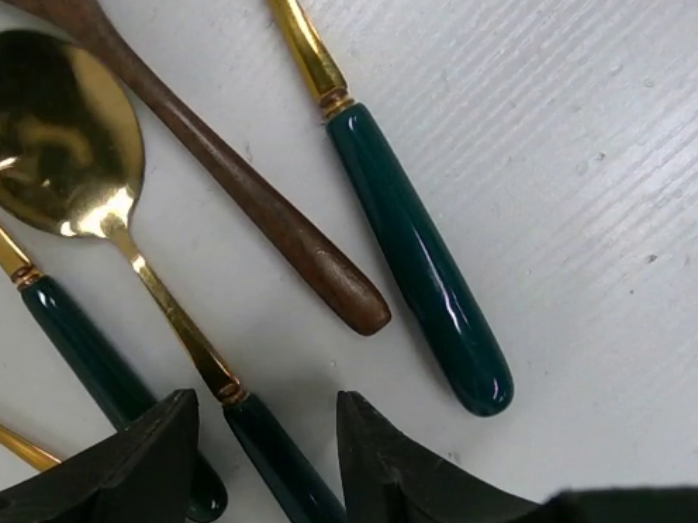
Query: What forward distance along the gripper's axis separates the fingertips from the slim gold-bowled spoon @ 44,127 (inches)?
Result: 1.6
Query: The slim gold-bowled spoon @ 44,127, left or right of the fingertips, and how much (inches)? Count right as positive.
Result: -2.0
